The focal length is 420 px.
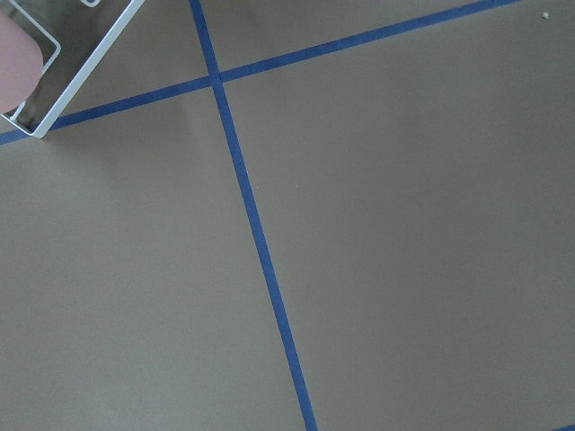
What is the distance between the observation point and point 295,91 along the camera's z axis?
38.3cm

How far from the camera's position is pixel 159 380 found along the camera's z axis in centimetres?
38.5

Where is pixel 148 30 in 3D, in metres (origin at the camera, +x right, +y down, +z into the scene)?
(-0.127, -0.171, 0.382)

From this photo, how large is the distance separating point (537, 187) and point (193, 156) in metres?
0.318

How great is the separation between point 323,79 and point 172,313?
256 mm

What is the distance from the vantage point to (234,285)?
1.261 feet

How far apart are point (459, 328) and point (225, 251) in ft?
0.746

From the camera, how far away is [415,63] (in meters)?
0.383

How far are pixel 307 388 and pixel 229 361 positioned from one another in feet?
0.250

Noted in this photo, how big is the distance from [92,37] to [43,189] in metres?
0.145

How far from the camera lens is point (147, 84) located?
0.383 metres

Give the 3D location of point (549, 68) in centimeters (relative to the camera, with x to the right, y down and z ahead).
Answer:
(24.1, -13.8, 38.4)

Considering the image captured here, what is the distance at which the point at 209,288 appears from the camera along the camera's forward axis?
0.384m

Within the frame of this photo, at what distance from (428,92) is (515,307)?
21.4 centimetres

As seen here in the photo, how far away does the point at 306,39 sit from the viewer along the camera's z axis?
15.08 inches

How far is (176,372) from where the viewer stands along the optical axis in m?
0.385

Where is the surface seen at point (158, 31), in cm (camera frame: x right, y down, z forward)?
(-11.8, -17.1, 38.2)

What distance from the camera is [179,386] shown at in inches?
15.15
